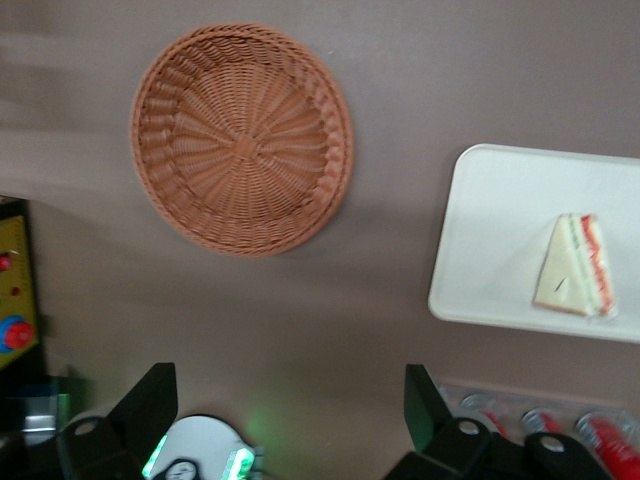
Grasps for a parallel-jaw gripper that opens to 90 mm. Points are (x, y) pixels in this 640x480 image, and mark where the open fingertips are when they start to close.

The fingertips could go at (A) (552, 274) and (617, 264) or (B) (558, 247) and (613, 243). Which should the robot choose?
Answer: A

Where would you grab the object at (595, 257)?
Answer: [[557, 272], [615, 273]]

